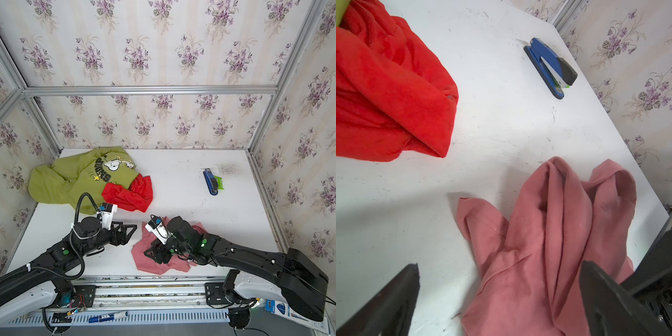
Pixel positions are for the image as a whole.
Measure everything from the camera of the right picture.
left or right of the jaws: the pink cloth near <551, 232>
Right
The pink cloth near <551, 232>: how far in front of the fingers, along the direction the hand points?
8.4 centimetres
